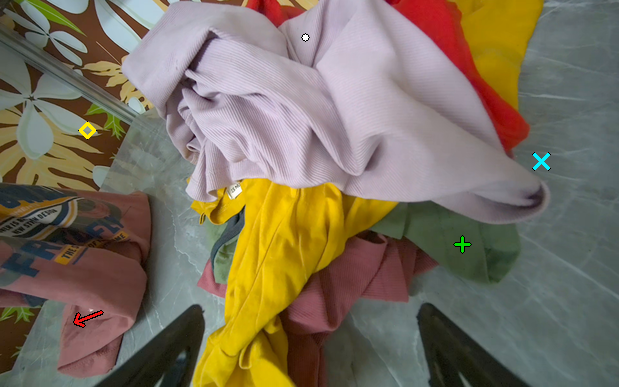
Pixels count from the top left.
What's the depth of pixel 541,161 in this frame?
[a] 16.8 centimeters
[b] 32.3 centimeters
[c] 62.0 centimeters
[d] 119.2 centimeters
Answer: a
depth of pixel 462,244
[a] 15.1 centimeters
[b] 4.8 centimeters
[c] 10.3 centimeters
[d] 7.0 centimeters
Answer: a
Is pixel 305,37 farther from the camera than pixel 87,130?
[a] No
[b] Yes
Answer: a
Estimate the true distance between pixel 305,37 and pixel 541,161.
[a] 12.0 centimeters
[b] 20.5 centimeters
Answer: b
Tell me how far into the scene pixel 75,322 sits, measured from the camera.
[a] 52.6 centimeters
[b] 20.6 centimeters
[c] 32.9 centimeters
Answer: c
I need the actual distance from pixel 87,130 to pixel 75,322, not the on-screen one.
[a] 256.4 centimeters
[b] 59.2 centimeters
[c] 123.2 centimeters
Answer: b
